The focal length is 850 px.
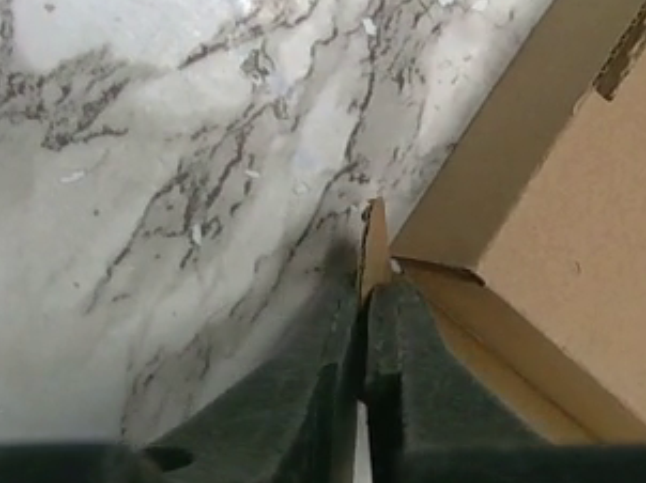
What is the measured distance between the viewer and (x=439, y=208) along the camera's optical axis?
0.157 meters

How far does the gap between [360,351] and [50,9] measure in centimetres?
7.4

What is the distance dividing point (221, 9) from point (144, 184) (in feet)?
0.109

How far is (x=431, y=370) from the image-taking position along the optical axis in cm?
10.0

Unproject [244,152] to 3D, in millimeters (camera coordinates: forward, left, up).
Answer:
(151, 14, 16)

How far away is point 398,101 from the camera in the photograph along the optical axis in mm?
163

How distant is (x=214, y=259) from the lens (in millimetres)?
151

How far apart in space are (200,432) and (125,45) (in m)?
0.080

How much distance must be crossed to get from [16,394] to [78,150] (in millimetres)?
40

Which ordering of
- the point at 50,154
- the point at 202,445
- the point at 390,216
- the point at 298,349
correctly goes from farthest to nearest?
the point at 390,216 → the point at 50,154 → the point at 298,349 → the point at 202,445

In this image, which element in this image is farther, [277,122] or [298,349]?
[277,122]

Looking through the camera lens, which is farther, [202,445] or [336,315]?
[336,315]

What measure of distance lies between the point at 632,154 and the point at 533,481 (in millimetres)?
125

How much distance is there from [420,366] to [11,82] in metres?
0.080

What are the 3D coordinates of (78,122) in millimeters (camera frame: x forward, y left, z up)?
(140, 39, 19)

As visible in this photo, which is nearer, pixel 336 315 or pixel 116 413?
pixel 336 315

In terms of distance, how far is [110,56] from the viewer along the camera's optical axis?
141 millimetres

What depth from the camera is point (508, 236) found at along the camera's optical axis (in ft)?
0.447

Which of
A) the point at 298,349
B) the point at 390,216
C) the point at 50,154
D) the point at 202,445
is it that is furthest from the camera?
the point at 390,216

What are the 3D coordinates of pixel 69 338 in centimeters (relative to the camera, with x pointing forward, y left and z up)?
(14.2, 4.1, -1.6)

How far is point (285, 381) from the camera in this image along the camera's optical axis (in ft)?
0.321

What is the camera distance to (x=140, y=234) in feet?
0.476

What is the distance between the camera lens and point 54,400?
14.2 centimetres
